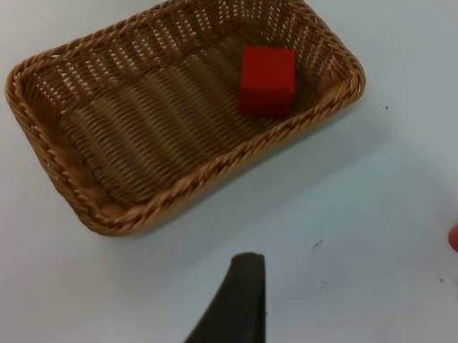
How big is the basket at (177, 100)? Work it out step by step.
Actual size ≈ 29.5 cm
Edge pixels: (43, 167), (317, 15)
Apparent size = √((317 − 43)² + (167 − 15)²) = 313 px
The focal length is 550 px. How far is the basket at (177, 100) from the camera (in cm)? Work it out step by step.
Distance from the camera = focal length × actual size / apparent size = 550 × 29.5 / 313 = 51.8 cm
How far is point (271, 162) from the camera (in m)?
0.535
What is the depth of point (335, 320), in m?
0.462
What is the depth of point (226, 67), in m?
0.573
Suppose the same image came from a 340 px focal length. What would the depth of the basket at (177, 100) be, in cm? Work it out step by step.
Distance from the camera = focal length × actual size / apparent size = 340 × 29.5 / 313 = 32.0 cm
